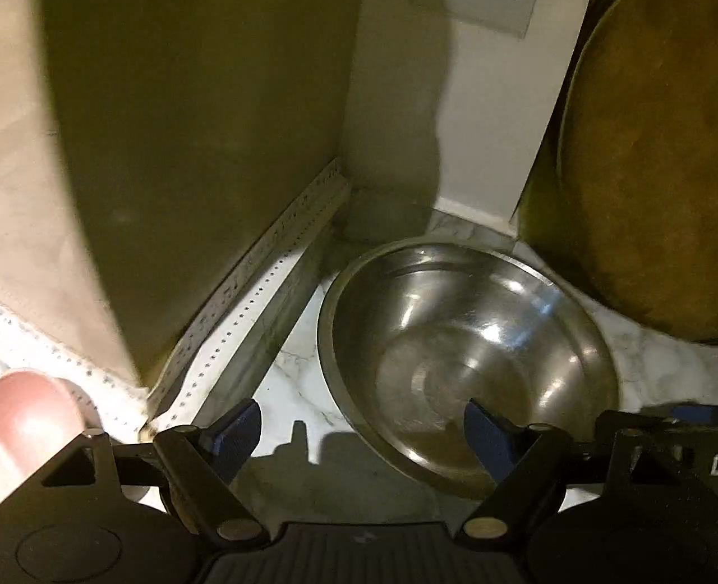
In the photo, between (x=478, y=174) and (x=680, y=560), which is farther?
(x=478, y=174)

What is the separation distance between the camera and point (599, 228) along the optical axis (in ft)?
0.96

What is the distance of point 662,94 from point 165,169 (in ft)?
0.96

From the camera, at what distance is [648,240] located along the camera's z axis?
282 mm

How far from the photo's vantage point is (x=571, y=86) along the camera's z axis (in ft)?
0.75

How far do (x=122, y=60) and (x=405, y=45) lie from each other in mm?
218

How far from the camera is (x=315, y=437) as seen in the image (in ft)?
0.77

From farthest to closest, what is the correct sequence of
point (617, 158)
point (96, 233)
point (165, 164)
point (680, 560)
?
point (617, 158)
point (165, 164)
point (96, 233)
point (680, 560)

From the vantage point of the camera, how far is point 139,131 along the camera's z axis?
110 mm

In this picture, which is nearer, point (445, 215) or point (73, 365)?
point (73, 365)

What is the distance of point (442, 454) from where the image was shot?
23.3 cm

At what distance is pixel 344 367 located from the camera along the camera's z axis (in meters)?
0.22

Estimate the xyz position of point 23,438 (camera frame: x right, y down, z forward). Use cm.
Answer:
(-16.1, 6.8, 14.4)

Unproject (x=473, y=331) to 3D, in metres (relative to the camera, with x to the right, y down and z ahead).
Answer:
(0.083, 0.028, 0.298)

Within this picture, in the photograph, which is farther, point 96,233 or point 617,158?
point 617,158

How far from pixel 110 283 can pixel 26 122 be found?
61mm

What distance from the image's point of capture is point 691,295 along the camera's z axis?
0.30m

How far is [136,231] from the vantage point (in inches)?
5.00

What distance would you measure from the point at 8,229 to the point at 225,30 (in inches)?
4.28

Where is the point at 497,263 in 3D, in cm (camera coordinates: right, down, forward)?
(9.8, -2.1, 28.8)

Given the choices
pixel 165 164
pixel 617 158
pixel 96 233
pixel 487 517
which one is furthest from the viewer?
pixel 617 158

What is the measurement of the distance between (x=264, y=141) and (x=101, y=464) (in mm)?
166

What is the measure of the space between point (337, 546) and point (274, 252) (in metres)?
0.21
